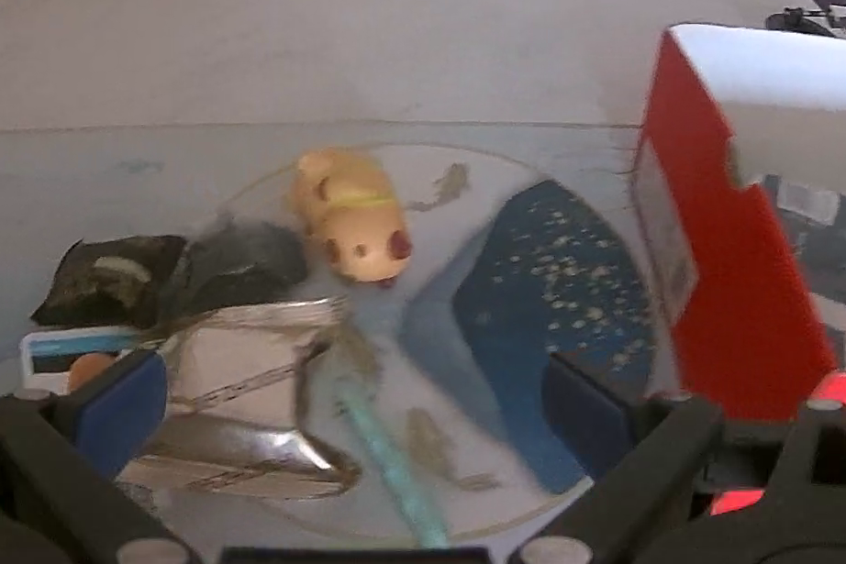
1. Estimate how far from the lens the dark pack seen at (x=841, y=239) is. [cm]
About 26.5 centimeters.
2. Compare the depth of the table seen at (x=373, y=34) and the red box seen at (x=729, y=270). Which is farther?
The table.
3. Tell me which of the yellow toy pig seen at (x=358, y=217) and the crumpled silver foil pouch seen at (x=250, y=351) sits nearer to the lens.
The crumpled silver foil pouch.
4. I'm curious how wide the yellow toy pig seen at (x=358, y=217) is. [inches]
About 2.0 inches.
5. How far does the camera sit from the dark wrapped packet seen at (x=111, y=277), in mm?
About 310 millimeters.
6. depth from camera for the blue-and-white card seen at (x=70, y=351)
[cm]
About 29.2 centimeters.
